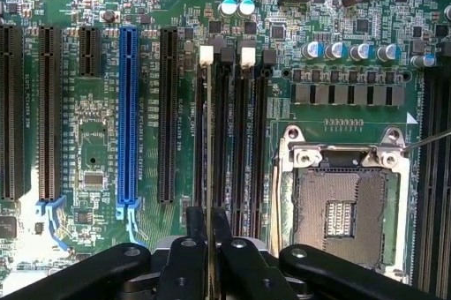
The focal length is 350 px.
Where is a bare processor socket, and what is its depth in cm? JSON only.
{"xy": [340, 213], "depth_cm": 18.9}
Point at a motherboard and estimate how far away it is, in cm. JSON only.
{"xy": [101, 134], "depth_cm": 18.6}
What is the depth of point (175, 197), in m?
0.19
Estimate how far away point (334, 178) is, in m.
0.19
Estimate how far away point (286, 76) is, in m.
0.19
